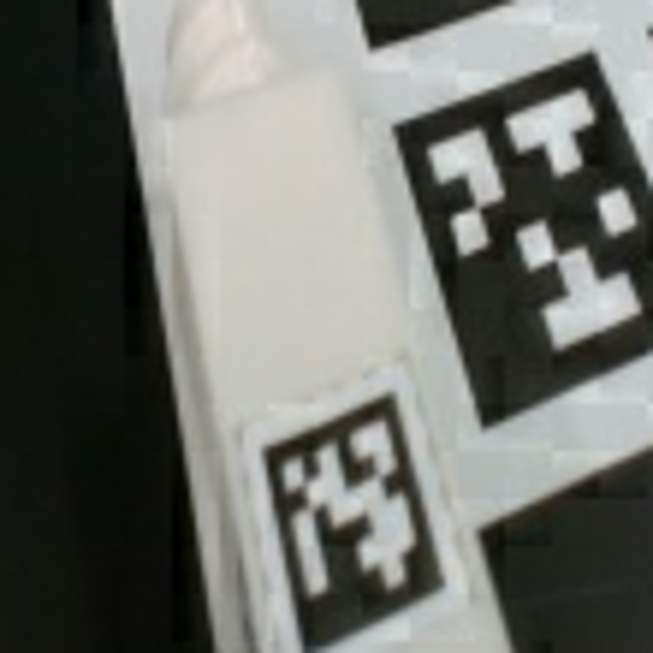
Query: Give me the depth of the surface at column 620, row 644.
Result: 0.151 m
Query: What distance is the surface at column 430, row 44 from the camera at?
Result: 0.209 m
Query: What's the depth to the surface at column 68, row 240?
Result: 0.186 m
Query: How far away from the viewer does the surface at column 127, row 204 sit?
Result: 0.190 m
